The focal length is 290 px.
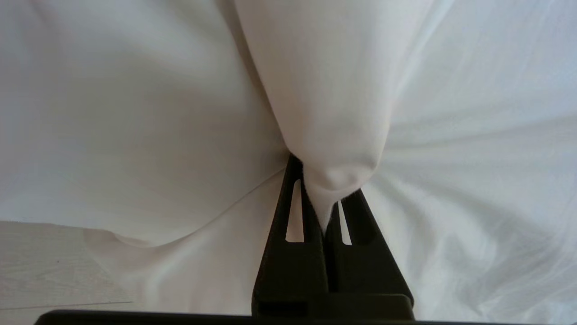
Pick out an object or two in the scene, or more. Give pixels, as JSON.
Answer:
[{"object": "duvet", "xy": [332, 136]}]

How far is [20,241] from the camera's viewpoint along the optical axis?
1.660ft

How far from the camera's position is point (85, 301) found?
551mm

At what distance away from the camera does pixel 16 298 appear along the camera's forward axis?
0.510 m

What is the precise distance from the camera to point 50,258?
52.5 cm

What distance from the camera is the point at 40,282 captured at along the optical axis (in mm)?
522
